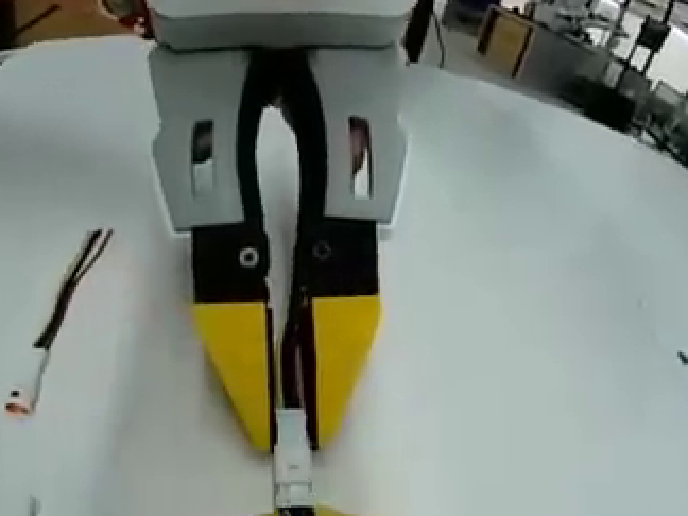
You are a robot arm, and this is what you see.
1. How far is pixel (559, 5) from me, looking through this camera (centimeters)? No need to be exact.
It's roughly 406 centimeters from the lens.
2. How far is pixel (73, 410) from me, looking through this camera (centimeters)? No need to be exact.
It's roughly 13 centimeters from the lens.
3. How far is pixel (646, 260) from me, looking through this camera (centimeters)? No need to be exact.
It's roughly 33 centimeters from the lens.
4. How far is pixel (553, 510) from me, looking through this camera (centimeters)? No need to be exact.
It's roughly 14 centimeters from the lens.
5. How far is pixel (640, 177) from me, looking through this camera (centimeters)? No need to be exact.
It's roughly 52 centimeters from the lens.
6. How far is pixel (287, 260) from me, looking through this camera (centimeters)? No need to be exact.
It's roughly 21 centimeters from the lens.
